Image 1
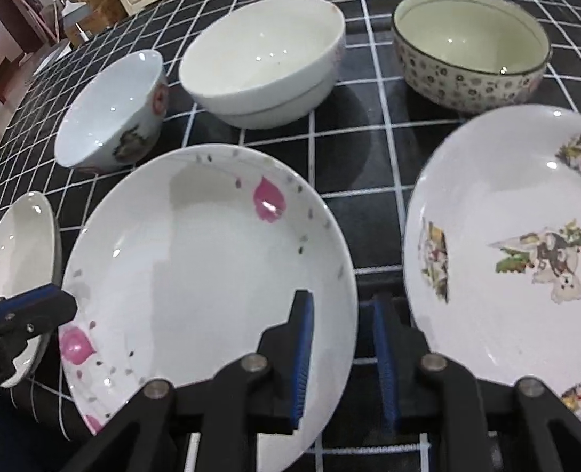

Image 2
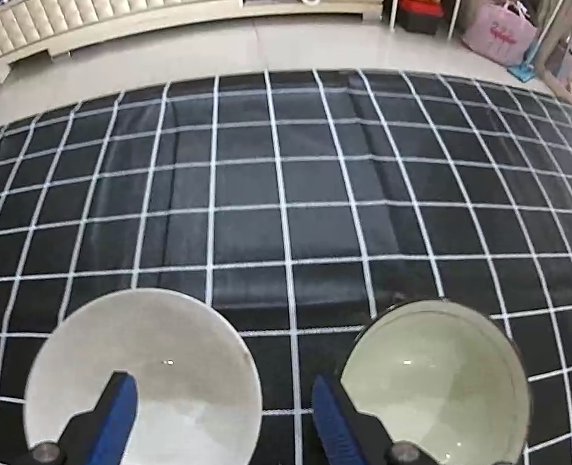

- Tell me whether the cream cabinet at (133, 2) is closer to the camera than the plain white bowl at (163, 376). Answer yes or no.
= No.
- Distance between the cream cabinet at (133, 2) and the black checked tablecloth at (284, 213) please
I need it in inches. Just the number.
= 54.4
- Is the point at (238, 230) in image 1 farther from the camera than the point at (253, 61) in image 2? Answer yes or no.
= No.
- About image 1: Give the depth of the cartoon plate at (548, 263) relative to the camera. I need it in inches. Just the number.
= 5.2
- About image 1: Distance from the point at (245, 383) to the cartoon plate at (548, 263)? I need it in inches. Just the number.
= 6.2
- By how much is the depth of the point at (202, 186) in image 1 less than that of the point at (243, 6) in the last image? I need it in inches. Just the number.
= 42.7
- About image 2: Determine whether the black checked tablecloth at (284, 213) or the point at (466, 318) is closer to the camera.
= point at (466, 318)
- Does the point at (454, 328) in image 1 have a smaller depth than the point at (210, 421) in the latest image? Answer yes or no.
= Yes.
